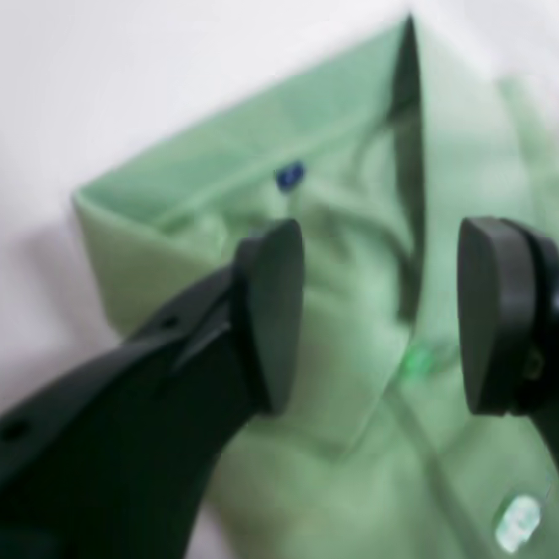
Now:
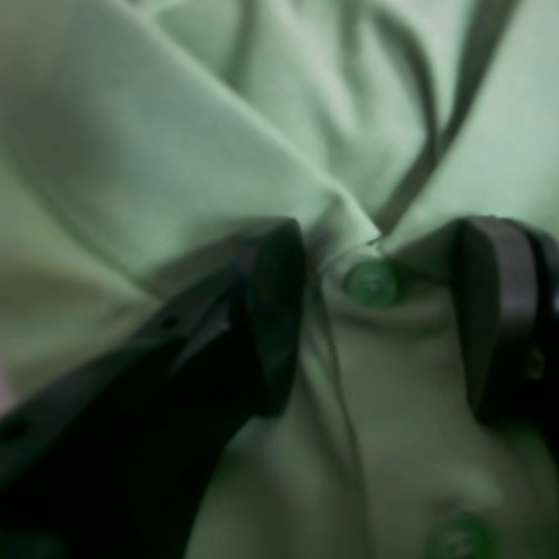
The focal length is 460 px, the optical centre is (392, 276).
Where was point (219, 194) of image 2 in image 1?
hidden
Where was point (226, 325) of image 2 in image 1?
on the gripper
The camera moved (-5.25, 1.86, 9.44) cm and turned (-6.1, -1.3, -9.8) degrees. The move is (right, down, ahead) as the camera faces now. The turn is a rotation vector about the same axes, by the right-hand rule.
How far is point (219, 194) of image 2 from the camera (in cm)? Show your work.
In image 1: hidden, so can't triangulate
Depth ~ 11.2 cm
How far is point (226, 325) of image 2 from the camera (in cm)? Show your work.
In image 1: it moves with the camera, so can't triangulate
Depth ~ 8.3 cm
